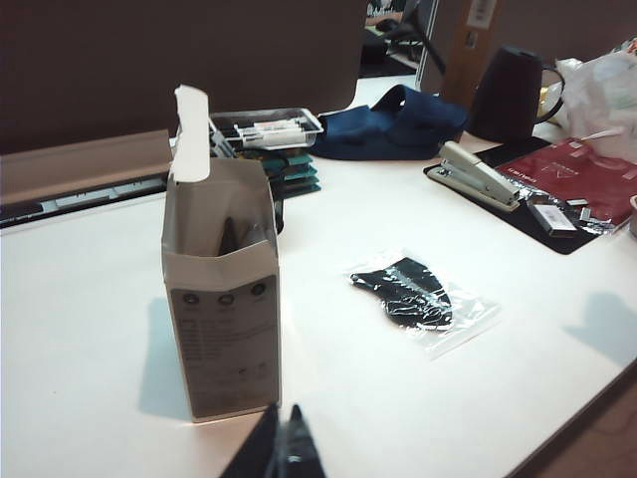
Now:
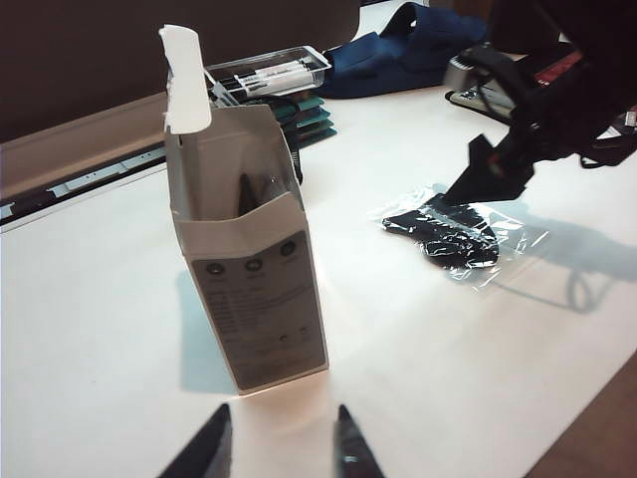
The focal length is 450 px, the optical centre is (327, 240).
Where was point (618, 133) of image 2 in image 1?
[573, 226]
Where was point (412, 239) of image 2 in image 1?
[376, 296]
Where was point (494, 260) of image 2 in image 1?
[446, 325]
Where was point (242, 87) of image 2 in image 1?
[239, 137]
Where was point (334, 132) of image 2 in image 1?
[319, 188]
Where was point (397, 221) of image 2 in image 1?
[364, 278]
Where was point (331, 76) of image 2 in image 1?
[323, 138]
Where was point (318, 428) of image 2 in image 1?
hidden
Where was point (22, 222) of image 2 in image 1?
[8, 231]
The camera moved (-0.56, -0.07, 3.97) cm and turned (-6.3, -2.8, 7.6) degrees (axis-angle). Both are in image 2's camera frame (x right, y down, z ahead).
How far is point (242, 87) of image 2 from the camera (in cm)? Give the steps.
Same point in image 1: (239, 137)
Lens distortion: small
Corrected for the turn = (239, 137) rotated by (6.3, 2.8, -7.6) degrees = (243, 96)
Parallax in y = 96 - 87 = 9 px, too small to triangulate
Depth ≈ 65.7 cm
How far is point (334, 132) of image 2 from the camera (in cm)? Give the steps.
Same point in image 1: (319, 188)
Lens distortion: small
Corrected for the turn = (319, 188) rotated by (6.3, 2.8, -7.6) degrees = (331, 137)
Parallax in y = 137 - 132 = 5 px, too small to triangulate
Depth ≈ 69.2 cm
